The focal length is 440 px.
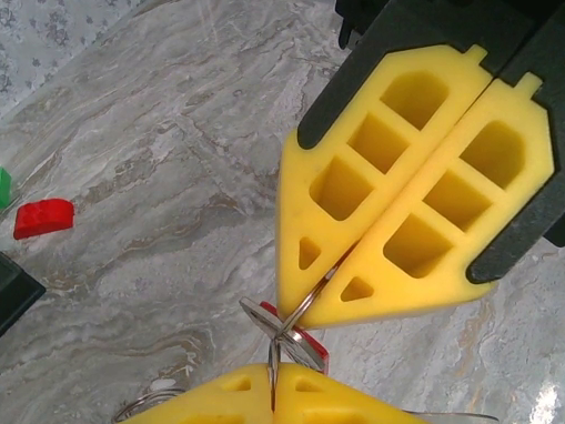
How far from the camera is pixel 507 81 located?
0.085 meters

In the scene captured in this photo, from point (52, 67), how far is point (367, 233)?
2.346 ft

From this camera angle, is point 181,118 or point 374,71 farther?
point 181,118

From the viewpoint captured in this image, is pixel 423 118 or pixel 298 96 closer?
pixel 423 118

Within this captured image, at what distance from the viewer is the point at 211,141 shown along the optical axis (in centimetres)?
52.7

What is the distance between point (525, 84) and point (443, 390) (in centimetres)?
32.0

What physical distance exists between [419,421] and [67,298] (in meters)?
0.424

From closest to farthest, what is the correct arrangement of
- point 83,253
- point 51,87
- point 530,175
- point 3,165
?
point 530,175, point 83,253, point 3,165, point 51,87

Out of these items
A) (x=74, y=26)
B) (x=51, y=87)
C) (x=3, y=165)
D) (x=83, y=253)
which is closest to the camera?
(x=83, y=253)

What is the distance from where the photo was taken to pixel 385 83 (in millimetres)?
89

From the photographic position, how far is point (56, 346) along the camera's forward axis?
388 mm

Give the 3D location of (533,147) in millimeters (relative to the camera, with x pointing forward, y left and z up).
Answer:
(83, -47, 12)

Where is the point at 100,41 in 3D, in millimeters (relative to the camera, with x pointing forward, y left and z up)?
(675, 285, 267)

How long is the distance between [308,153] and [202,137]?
46.1 cm

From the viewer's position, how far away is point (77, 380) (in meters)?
0.368

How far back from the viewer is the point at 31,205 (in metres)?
0.461

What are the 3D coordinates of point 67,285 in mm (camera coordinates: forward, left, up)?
(424, 216, -74)

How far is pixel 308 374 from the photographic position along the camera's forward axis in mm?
82

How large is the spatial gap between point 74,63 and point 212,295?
18.01 inches

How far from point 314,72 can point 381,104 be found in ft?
1.721

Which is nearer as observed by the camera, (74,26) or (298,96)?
(298,96)

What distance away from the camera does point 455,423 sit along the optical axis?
330mm

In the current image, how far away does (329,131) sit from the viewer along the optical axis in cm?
9.0
